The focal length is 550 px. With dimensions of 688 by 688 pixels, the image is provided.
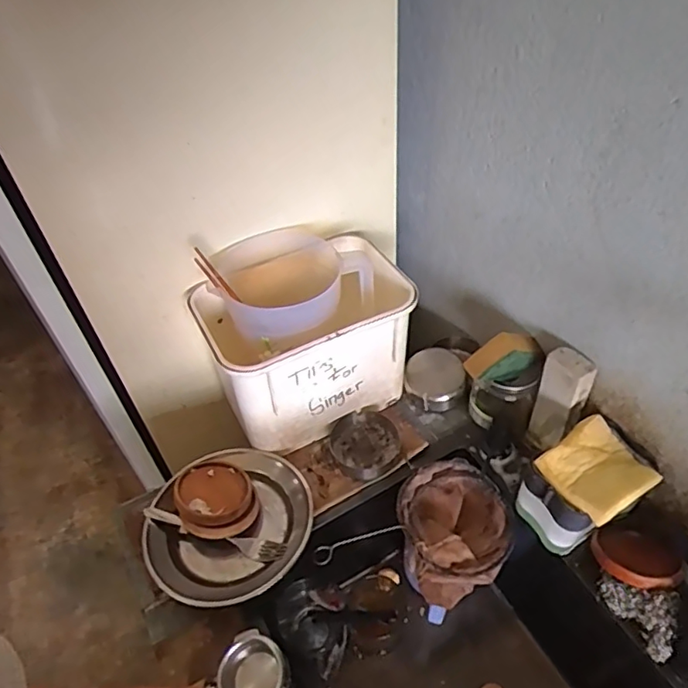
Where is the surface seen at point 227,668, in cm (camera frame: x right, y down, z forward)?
(-11.7, 32.5, 55.2)

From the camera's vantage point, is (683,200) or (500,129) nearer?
(683,200)

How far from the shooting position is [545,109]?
60.6 centimetres

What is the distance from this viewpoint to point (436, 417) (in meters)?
0.854

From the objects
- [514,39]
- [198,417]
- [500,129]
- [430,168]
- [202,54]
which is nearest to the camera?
[202,54]

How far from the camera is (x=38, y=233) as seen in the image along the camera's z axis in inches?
25.07

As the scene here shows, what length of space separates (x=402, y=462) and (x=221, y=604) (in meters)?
0.298

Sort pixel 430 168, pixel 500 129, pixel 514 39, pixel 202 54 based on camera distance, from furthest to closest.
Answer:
pixel 430 168
pixel 500 129
pixel 514 39
pixel 202 54

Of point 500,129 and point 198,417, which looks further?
point 198,417

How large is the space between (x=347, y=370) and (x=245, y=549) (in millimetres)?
263

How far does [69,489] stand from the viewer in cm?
191.6

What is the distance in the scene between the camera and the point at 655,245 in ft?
1.797

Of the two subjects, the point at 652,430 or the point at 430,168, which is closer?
the point at 652,430

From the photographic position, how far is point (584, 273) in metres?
0.650

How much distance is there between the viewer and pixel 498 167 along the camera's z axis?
0.707 meters

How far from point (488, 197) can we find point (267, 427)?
0.435 metres

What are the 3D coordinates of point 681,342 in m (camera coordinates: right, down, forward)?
(0.347, -0.001, 0.566)

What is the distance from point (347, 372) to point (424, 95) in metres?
0.413

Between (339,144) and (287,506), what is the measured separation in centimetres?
50.3

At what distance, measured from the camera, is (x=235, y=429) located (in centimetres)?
133.1

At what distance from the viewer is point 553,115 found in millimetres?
597

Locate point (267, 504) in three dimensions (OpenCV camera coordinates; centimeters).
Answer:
(-10.2, 21.5, 73.9)

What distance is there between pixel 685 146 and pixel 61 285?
0.705 m
